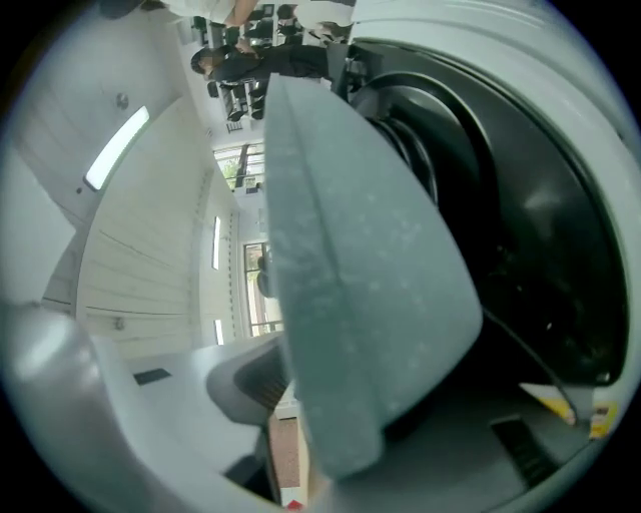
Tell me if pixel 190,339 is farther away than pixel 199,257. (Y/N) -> N
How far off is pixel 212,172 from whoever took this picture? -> 3.00 m
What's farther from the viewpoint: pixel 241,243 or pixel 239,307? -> pixel 241,243
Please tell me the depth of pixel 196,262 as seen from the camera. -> 2.31 m
